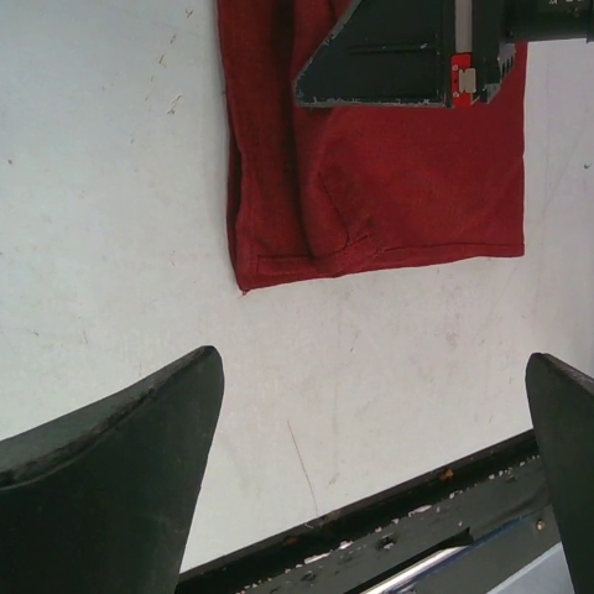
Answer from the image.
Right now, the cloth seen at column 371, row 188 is 8.0 in from the gripper tips.
